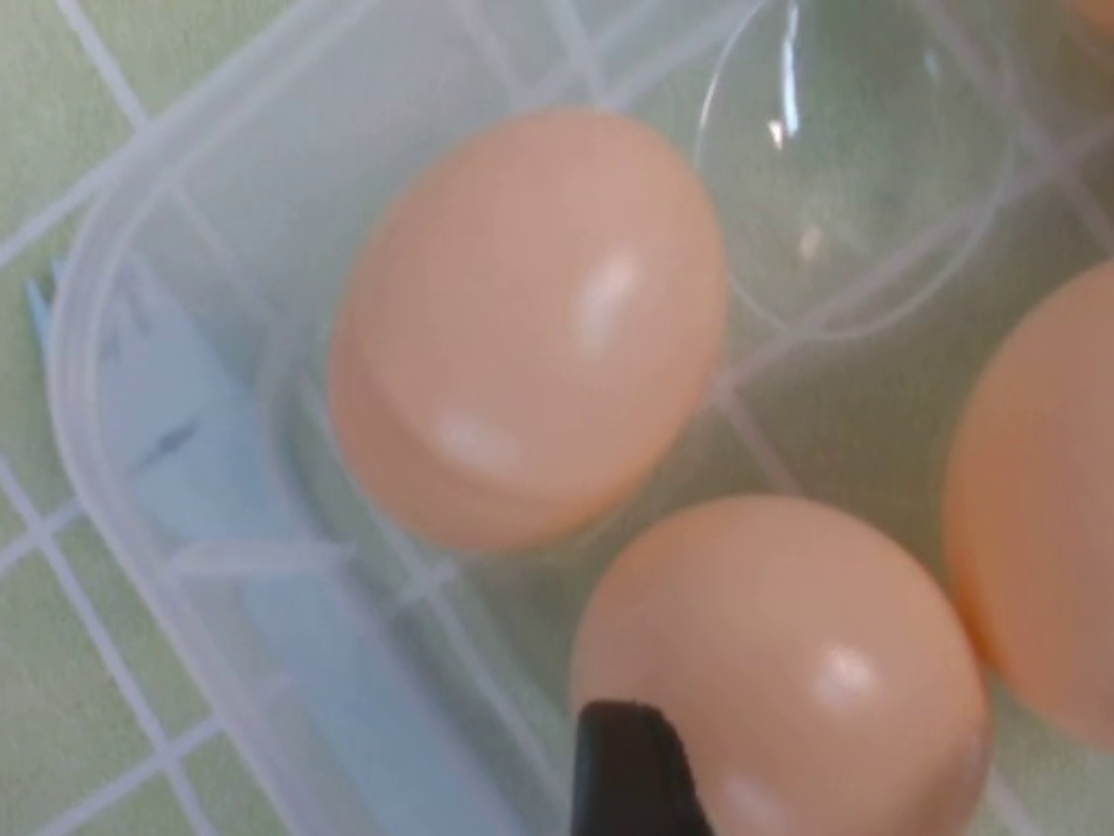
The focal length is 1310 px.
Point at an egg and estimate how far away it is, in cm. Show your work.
Pixel: (526, 339)
Edge pixels: (386, 511), (671, 146)
Apparent size = sqrt((671 - 386)**2 + (511 - 146)**2) = 463 px
Real size ~ 5.5 cm
Distance = focal length * real size / apparent size = 1310 * 5.5 / 463 = 15.6 cm
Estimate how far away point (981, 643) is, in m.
0.14
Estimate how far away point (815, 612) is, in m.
0.13
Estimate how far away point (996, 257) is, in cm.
17.0
